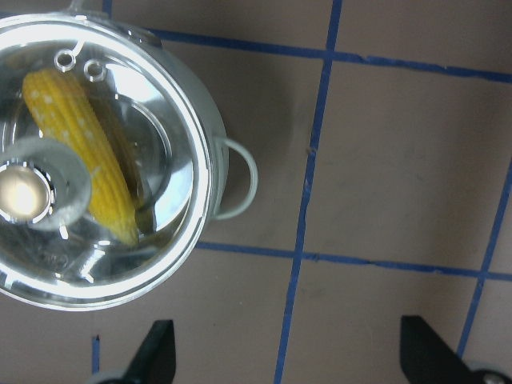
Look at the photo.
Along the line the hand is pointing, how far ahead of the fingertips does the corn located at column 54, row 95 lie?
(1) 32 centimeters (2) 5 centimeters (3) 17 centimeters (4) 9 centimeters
3

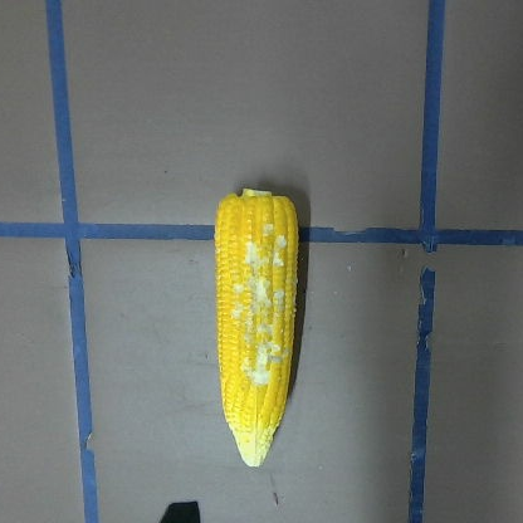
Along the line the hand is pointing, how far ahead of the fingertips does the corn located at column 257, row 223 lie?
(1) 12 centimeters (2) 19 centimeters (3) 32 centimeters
2

